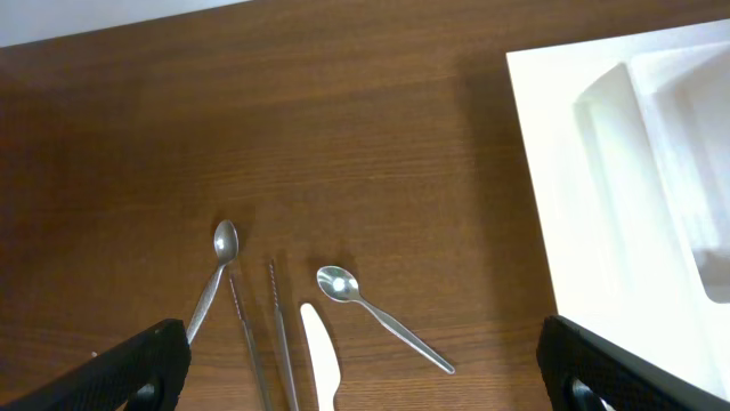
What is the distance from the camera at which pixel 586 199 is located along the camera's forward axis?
0.322 m

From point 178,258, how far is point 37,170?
22.9 centimetres

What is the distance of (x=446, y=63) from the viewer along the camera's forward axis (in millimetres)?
381

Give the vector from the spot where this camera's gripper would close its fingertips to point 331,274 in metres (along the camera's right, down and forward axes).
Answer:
(-0.031, 0.027, 0.239)

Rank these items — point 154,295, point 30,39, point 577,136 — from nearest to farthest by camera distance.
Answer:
point 577,136, point 154,295, point 30,39

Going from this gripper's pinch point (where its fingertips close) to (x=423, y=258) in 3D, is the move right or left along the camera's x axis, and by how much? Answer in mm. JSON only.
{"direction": "right", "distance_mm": 51}

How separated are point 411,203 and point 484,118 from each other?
0.363ft

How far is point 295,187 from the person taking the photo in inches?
14.63

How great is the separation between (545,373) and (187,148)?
1.344 ft

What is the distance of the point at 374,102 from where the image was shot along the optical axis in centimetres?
38.3

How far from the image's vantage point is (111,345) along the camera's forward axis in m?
0.358

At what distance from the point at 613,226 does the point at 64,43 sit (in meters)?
0.671

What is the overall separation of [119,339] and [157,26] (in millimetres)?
373

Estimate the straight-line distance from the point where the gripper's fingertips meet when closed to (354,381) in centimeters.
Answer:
24.7

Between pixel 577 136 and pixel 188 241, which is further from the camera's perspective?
pixel 188 241

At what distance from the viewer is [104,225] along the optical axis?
39.7cm

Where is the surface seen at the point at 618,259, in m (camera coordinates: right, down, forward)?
(0.209, 0.044, 0.305)

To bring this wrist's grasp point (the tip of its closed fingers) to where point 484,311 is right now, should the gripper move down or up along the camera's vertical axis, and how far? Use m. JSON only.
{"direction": "down", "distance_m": 0.054}

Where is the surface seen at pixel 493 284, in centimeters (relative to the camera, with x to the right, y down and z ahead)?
(10.8, 6.7, 31.7)

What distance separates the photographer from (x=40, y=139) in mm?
445

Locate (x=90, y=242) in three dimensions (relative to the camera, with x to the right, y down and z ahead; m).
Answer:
(-0.297, 0.038, 0.394)

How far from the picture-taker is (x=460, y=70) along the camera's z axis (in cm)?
37.7

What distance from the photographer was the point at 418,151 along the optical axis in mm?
361

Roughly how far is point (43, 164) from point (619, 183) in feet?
2.007

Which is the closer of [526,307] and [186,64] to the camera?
[526,307]

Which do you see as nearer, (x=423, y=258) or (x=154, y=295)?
(x=423, y=258)

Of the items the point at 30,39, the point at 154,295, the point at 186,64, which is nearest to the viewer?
the point at 154,295
